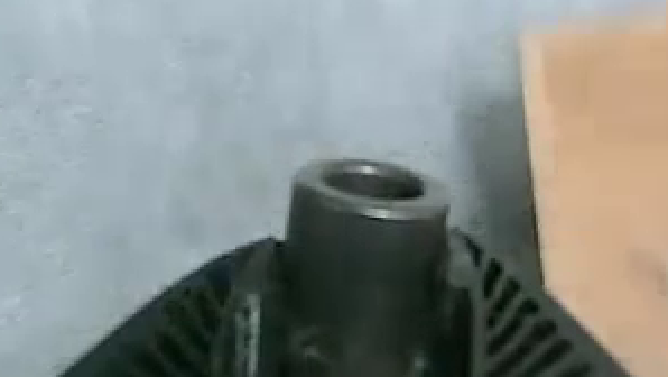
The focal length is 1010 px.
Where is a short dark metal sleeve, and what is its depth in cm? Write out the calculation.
Position in the image: (357, 281)
Endpoints: (263, 305), (427, 344)
Size in pixels = √((427 - 263)² + (344 - 305)²) = 169 px
True size ≈ 2.0 cm
Depth = focal length × true size / size in pixels = 1010 × 2.0 / 169 = 12.0 cm
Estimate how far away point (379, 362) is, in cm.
11.8
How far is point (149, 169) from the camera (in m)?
0.31
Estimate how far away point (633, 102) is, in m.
0.28
